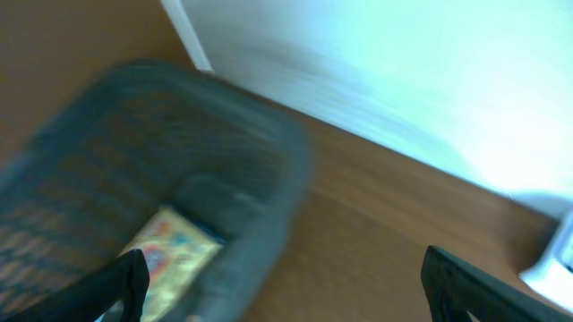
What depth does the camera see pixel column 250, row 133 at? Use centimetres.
36.4
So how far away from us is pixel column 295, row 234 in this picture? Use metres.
0.527
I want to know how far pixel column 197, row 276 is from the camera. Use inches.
18.9
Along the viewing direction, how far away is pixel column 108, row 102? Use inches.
16.1
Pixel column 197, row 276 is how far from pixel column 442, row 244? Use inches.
16.4
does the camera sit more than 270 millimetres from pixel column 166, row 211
yes
